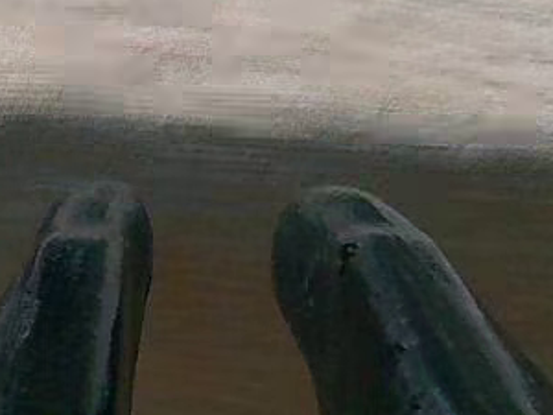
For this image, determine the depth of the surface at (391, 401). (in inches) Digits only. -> 2.6
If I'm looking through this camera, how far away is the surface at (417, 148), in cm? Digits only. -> 14.7
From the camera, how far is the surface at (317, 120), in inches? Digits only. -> 5.6
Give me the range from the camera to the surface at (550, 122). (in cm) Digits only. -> 16.3
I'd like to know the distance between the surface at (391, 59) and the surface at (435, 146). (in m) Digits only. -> 0.028
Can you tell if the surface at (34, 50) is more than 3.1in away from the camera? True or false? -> true
